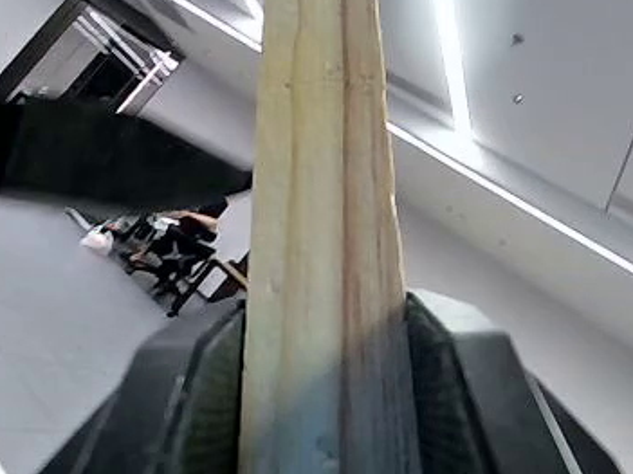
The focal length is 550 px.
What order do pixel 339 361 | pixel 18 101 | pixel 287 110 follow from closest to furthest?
pixel 339 361 → pixel 287 110 → pixel 18 101

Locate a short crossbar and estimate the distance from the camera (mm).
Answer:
[327,134], 115 mm

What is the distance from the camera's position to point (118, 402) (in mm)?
68

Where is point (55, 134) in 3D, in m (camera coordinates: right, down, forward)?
(-0.072, -0.028, 0.156)

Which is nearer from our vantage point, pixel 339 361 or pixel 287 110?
pixel 339 361

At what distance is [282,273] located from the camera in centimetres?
9.8

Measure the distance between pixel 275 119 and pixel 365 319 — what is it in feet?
0.16

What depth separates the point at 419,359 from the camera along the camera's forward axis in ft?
0.28

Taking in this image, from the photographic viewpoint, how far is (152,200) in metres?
0.16

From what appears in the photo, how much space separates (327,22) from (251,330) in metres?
0.08

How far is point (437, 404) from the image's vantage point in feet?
0.24

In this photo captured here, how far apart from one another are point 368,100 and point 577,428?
0.261 feet

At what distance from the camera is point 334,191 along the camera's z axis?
0.352 ft

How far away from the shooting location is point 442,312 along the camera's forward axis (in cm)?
8.2

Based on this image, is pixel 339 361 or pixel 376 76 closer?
pixel 339 361

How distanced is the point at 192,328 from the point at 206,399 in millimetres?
14

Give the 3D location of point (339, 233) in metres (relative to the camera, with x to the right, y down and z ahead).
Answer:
(0.004, -0.001, 0.102)

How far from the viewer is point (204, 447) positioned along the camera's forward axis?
0.07 metres
